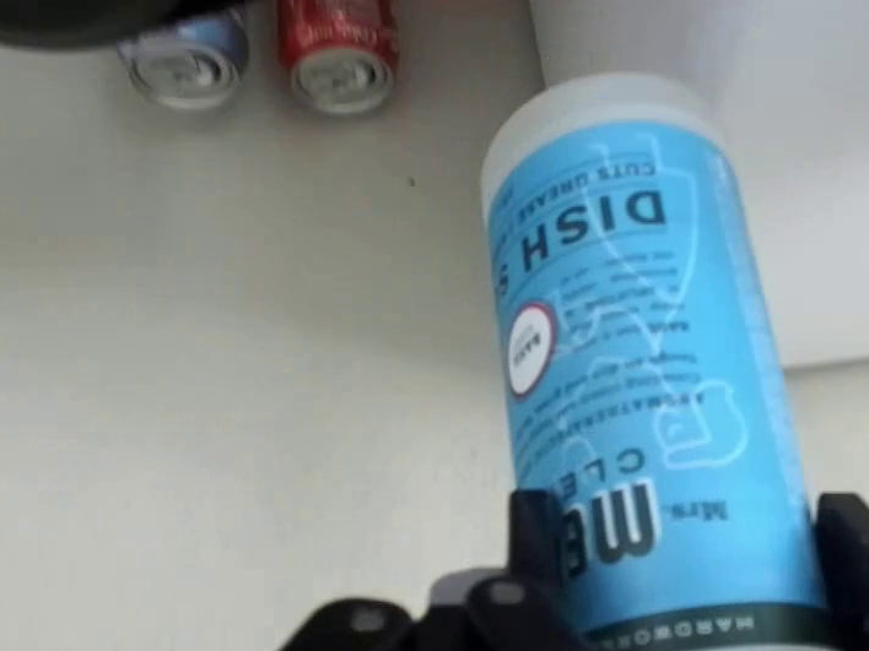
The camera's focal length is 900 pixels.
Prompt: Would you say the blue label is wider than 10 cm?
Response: No

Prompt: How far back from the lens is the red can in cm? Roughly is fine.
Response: 48

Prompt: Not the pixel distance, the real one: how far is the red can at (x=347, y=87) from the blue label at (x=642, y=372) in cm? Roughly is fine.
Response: 39

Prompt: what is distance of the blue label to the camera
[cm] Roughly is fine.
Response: 16

